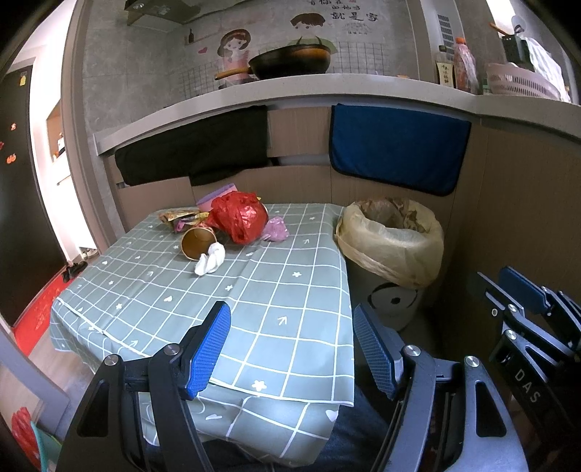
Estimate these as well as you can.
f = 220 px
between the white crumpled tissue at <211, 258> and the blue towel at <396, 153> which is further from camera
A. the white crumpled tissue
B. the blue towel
B. the blue towel

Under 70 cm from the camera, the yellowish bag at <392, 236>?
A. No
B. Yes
B. Yes

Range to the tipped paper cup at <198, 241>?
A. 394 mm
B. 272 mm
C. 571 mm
A. 394 mm

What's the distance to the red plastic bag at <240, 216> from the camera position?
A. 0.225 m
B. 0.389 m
B. 0.389 m

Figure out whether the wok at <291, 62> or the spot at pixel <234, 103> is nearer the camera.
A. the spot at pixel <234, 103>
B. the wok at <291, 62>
A. the spot at pixel <234, 103>

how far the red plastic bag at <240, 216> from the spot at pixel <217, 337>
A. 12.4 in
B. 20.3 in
A. 12.4 in

